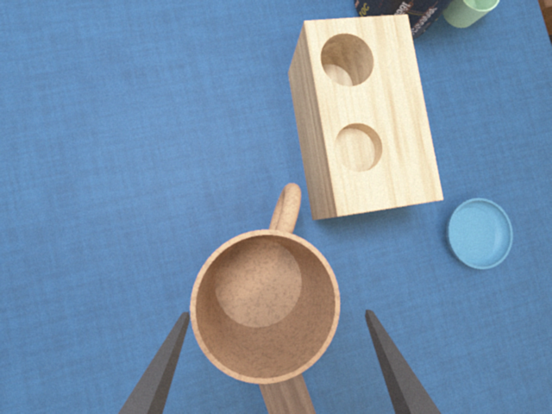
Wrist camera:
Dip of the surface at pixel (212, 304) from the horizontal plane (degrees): 83°
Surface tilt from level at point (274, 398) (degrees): 0°
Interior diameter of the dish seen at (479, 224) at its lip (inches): 2.1 inches
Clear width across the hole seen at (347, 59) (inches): 1.3 inches
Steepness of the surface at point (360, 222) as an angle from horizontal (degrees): 0°
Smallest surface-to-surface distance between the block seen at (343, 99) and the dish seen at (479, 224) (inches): 1.7 inches
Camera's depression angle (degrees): 81°
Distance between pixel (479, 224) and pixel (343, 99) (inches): 6.6 inches
